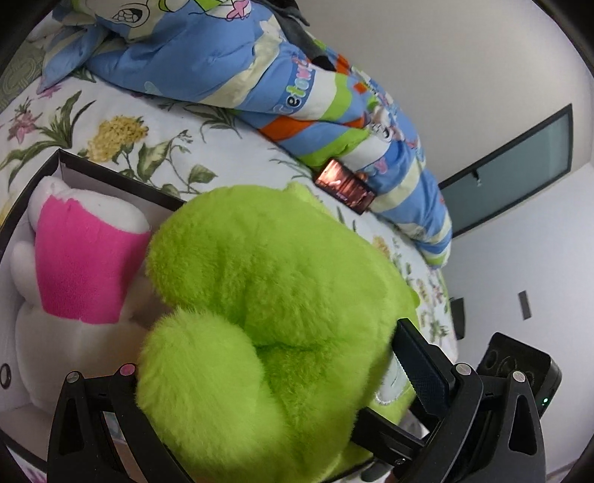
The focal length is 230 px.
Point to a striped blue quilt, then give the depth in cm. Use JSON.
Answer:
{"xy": [261, 72], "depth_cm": 29.7}

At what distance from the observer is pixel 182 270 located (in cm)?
8.4

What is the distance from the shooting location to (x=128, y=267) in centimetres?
11.7

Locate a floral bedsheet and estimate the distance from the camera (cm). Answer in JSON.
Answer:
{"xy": [178, 136], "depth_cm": 30.5}

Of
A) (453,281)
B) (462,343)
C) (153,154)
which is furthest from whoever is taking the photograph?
(453,281)

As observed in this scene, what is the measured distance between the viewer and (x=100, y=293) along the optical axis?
0.095 meters

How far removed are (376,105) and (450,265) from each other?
2.010 meters

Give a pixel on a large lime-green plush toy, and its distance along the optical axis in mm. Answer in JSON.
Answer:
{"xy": [268, 320], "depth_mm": 78}

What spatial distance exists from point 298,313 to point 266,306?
12 millimetres

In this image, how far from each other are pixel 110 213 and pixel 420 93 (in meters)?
1.241

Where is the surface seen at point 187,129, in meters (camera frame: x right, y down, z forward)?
(-0.183, -0.189, 0.323)

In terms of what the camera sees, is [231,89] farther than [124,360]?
Yes

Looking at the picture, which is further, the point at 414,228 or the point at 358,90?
the point at 414,228

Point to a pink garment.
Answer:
(85, 260)

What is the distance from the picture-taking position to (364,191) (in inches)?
20.63

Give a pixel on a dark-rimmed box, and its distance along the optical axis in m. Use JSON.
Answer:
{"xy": [111, 175], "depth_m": 0.120}

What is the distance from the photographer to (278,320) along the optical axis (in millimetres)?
78

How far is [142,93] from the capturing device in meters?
0.280

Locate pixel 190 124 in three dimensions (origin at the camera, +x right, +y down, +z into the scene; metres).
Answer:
(-0.183, -0.205, 0.333)

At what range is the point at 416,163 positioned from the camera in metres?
0.532

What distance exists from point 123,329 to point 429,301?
775 mm

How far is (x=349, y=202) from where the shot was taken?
0.527 metres
